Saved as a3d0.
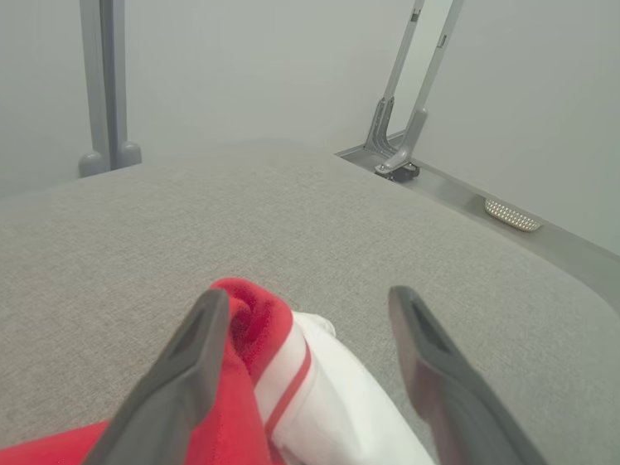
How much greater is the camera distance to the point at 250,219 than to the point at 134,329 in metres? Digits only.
0.148
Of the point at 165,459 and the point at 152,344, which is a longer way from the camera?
point at 152,344
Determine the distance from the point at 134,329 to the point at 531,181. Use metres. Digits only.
0.964
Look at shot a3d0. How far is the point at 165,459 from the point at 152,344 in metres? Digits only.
0.174
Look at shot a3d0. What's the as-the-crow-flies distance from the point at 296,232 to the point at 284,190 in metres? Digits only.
0.093
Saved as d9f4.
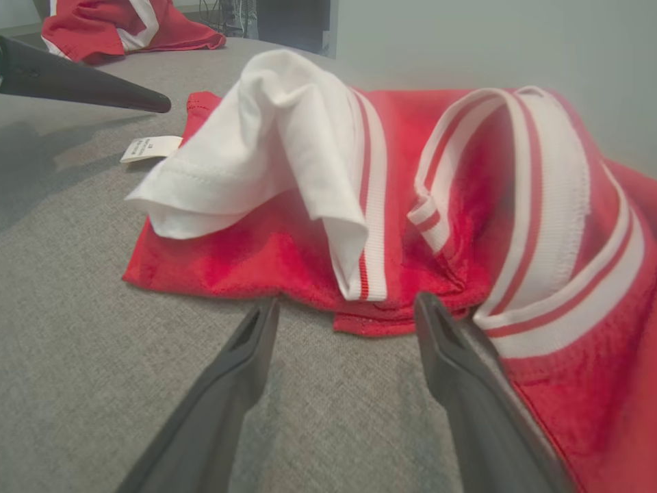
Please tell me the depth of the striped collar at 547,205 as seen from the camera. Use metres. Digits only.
0.102
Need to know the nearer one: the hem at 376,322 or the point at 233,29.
hem at 376,322
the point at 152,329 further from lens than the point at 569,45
No.
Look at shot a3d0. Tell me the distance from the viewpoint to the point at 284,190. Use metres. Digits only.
0.458
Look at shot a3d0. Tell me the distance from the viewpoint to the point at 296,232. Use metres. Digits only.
0.379
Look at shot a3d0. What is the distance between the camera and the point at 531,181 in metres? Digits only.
0.950
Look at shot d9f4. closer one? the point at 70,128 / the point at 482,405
point at 482,405
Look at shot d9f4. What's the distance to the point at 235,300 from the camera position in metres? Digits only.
0.140
